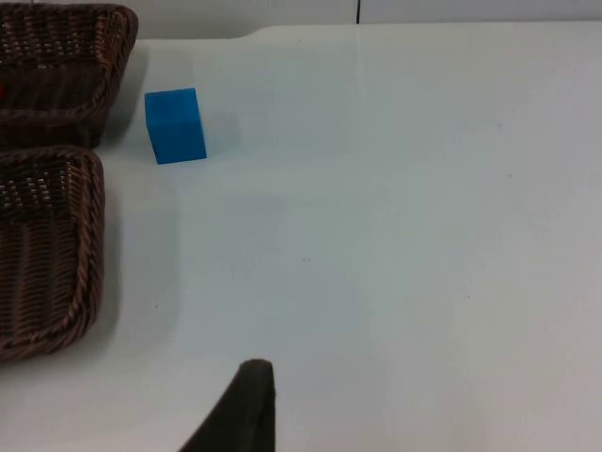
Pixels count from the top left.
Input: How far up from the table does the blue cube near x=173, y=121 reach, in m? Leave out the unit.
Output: 0.050
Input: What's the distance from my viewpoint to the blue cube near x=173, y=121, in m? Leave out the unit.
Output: 0.529
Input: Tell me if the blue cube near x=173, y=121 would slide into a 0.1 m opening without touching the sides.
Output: Yes
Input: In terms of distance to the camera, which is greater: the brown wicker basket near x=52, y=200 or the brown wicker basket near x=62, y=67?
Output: brown wicker basket near x=62, y=67
